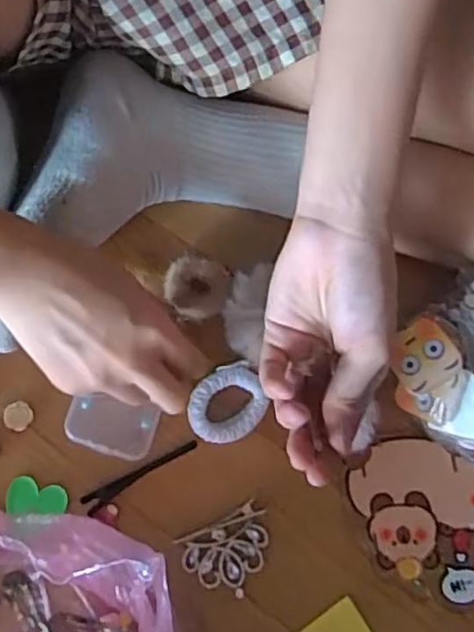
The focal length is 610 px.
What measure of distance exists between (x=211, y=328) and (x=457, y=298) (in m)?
0.159

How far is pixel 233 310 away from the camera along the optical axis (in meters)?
0.408

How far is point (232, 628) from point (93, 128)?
1.034ft

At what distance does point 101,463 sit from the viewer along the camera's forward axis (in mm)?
390

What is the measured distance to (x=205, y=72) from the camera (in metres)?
0.379

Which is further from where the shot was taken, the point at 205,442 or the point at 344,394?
the point at 205,442

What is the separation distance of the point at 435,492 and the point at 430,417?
0.155 feet

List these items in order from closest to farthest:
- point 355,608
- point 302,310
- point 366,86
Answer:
point 366,86 < point 302,310 < point 355,608

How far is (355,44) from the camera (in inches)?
12.02

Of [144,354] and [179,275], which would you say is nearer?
[144,354]

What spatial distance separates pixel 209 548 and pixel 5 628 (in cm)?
12.4

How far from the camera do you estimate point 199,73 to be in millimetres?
379

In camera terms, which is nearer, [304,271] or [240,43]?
[304,271]

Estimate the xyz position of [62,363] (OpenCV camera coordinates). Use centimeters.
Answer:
(-9.4, 2.5, 32.4)

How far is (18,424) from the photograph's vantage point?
0.385 metres

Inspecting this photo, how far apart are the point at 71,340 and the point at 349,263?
14.9cm

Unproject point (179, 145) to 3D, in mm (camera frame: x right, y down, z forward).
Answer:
(-40, -117, 410)

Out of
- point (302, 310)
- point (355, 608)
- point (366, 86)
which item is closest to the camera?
point (366, 86)

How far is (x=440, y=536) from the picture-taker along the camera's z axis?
406 millimetres

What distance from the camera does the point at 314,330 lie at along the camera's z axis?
0.351m

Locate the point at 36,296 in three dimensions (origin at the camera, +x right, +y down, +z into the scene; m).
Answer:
(-0.104, -0.010, 0.310)

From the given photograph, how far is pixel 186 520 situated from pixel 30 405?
122 mm

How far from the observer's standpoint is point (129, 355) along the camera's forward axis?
32.4 cm
